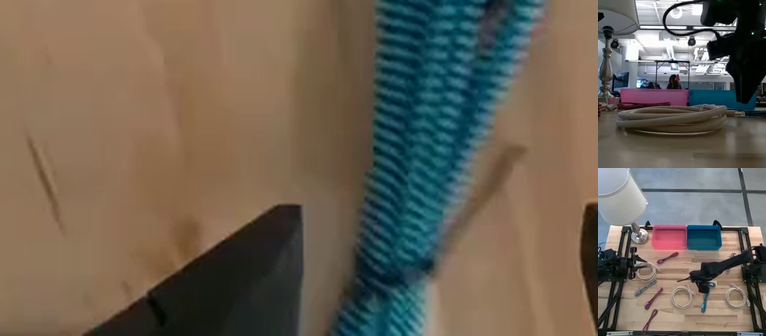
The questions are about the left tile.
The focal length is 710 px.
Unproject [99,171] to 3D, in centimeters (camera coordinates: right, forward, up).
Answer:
(-3.7, 14.1, 0.0)

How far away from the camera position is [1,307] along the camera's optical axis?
15.0 centimetres

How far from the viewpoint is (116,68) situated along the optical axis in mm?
135

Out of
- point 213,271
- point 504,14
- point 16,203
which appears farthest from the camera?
point 16,203

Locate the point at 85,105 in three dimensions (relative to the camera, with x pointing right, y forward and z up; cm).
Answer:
(-3.9, 13.7, 1.2)

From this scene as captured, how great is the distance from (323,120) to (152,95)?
0.107ft

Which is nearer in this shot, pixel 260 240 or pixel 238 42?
pixel 260 240

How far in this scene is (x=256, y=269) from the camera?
0.275 feet

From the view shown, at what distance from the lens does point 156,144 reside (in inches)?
5.45

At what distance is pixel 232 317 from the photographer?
7.4 centimetres

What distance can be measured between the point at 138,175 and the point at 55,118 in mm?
18

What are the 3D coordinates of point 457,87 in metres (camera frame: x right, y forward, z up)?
(0.028, 0.124, 0.014)

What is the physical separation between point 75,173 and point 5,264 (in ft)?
0.078

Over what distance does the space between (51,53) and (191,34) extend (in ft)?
0.085

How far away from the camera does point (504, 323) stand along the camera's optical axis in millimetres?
144

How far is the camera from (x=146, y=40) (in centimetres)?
13.3

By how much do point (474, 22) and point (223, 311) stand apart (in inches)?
2.83

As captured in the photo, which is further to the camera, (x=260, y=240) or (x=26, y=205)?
(x=26, y=205)

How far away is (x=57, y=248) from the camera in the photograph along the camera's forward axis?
0.478 ft

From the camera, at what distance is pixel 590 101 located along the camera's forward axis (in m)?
0.130

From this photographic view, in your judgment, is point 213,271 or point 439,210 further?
point 439,210

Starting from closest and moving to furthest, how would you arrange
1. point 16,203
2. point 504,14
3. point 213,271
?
1. point 213,271
2. point 504,14
3. point 16,203
